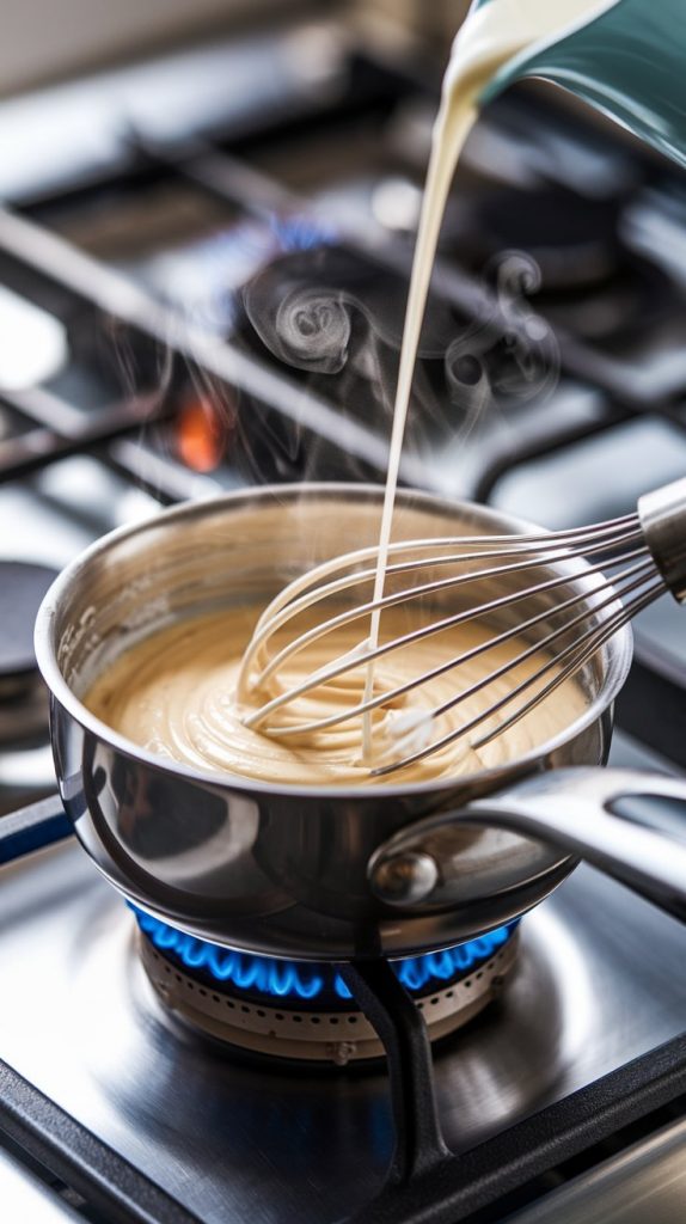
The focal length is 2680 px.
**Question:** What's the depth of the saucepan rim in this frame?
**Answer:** 66.1 centimetres

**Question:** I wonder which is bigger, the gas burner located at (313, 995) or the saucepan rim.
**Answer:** the saucepan rim

